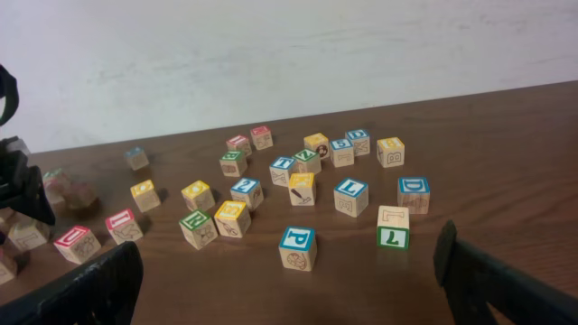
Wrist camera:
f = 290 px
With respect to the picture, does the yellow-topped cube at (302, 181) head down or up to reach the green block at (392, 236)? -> Down
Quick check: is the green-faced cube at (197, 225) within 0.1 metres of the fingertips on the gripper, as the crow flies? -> No
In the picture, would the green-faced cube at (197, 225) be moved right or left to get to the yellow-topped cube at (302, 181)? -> Right
